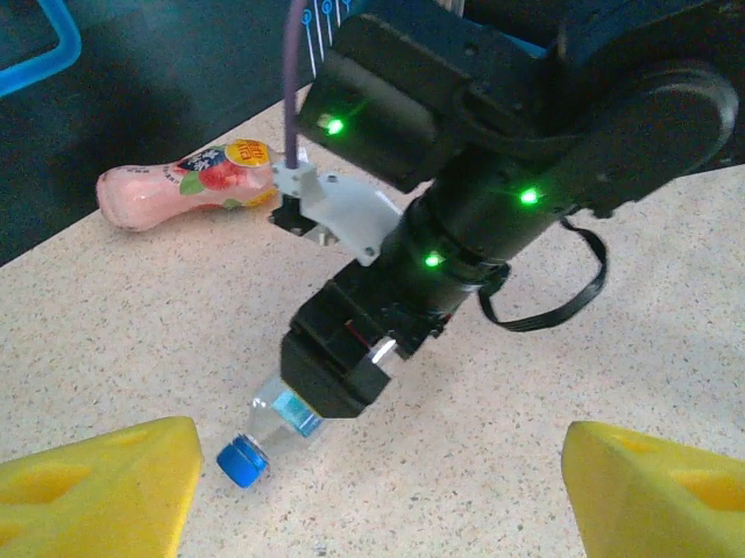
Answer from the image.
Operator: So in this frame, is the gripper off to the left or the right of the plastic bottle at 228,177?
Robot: right
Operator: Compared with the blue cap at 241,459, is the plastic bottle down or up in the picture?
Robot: up
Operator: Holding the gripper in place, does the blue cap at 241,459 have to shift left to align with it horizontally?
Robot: no
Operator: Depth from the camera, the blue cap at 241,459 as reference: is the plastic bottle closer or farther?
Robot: farther
